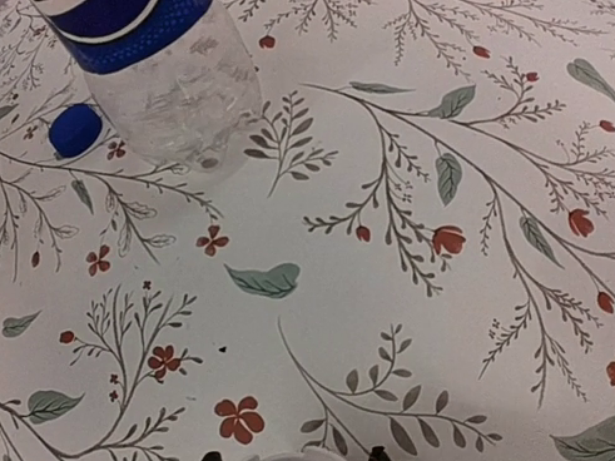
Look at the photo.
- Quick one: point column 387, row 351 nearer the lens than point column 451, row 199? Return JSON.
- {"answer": true}
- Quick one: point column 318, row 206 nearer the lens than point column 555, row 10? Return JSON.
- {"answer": true}
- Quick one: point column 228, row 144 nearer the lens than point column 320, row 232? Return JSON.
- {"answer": false}
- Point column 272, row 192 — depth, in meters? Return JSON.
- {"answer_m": 0.167}
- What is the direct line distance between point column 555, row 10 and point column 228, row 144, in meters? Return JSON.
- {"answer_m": 0.196}
